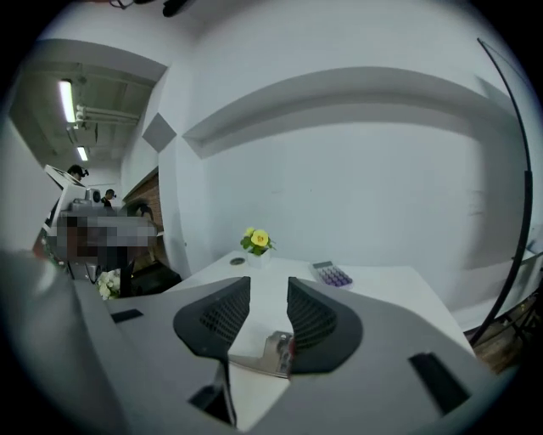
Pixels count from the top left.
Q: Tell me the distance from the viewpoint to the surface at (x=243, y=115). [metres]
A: Maybe 0.579 metres.
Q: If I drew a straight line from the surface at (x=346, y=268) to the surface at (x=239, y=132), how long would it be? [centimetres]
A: Approximately 84.9 centimetres.
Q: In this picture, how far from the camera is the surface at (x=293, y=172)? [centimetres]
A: About 56.6 centimetres.
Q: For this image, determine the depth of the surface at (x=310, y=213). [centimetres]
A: Maybe 56.6 centimetres.
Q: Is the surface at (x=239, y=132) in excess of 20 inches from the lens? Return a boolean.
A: True
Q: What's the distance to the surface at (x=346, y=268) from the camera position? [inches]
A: I'd estimate 16.4 inches.
